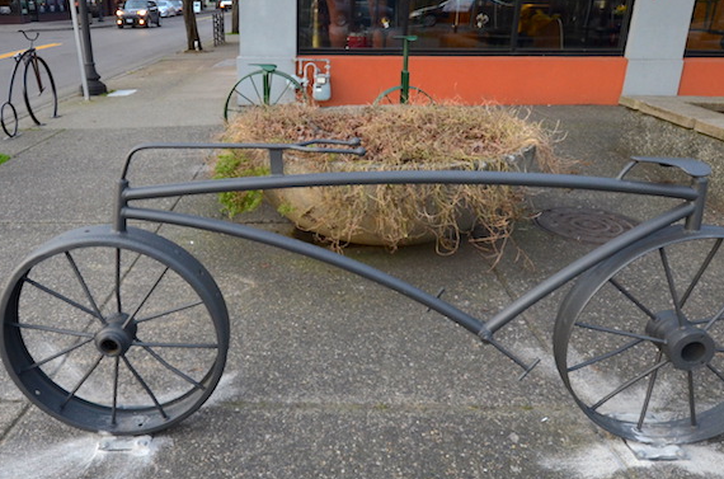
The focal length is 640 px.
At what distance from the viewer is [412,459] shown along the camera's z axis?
2.41 m

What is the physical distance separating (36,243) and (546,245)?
3.46 metres

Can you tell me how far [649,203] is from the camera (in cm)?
538

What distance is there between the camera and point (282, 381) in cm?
284

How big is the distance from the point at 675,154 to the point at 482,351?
3.44 m

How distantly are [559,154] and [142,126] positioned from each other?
502 centimetres

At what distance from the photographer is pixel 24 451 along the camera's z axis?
7.60ft

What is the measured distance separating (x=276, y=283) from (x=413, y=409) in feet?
4.41

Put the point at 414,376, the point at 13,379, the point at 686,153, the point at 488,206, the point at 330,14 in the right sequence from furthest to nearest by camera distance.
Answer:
the point at 330,14 → the point at 686,153 → the point at 488,206 → the point at 414,376 → the point at 13,379

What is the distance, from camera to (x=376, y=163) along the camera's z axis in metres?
3.75

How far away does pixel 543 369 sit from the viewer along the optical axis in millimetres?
3039

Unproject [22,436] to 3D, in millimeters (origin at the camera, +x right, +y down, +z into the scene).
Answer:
(-1328, 771, 2393)

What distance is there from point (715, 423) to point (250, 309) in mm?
2119

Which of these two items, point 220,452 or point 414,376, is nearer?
point 220,452

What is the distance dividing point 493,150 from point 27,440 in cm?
295

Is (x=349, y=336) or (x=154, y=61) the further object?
(x=154, y=61)

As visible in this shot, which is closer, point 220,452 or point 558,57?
point 220,452

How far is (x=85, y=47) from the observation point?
1028 centimetres

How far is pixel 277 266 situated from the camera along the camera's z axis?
13.0ft

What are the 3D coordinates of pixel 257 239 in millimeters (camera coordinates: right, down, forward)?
(-371, 0, 2225)

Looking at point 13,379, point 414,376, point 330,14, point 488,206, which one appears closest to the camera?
point 13,379

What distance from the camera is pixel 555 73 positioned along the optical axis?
9.13 metres

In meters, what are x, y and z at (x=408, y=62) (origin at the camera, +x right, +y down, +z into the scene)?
(0.59, -2.32, 8.48)
